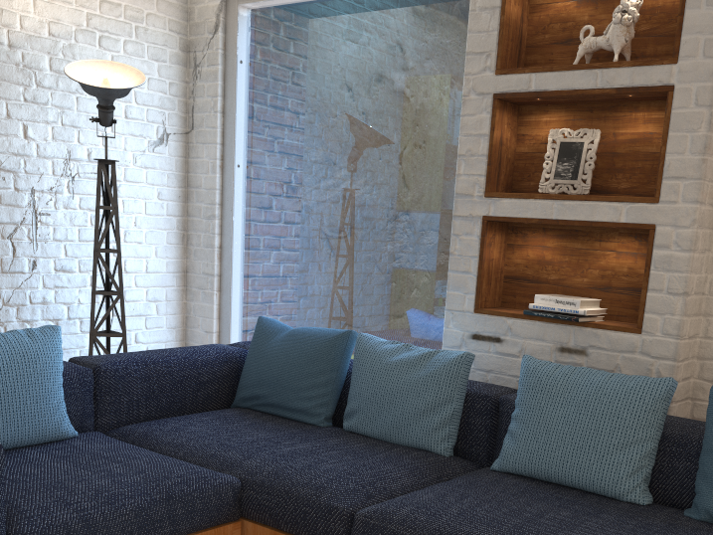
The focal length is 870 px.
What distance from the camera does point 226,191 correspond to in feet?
15.2

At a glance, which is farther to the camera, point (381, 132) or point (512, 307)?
point (381, 132)

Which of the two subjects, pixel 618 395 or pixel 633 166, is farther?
pixel 633 166

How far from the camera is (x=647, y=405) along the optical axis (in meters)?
2.59

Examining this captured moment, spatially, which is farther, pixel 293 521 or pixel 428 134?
pixel 428 134

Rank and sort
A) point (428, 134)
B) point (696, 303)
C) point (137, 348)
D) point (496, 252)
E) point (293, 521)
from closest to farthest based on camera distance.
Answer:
1. point (293, 521)
2. point (696, 303)
3. point (496, 252)
4. point (428, 134)
5. point (137, 348)

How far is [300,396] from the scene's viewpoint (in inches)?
134

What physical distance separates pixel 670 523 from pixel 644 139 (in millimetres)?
1442

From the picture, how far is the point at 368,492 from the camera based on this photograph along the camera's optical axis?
2.59 metres

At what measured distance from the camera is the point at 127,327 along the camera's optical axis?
14.9 ft

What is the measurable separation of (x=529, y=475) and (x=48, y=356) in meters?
1.64

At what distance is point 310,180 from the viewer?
14.3 ft

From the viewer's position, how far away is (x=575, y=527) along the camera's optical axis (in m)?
2.27

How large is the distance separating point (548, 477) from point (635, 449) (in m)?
0.29

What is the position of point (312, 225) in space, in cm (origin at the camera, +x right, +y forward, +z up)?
(-21, 434, 20)

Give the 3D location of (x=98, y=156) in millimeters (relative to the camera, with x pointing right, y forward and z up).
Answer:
(-1231, 4363, 514)

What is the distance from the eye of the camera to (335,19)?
425 centimetres

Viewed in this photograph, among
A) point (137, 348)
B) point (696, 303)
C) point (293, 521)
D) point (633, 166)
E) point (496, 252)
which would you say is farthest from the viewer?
point (137, 348)

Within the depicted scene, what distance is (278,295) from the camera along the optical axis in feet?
14.7

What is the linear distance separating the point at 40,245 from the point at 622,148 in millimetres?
2599

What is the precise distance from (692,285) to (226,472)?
1681mm

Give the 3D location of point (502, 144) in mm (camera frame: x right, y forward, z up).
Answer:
(559, 3443, 457)

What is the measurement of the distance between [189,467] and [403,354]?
0.94 metres
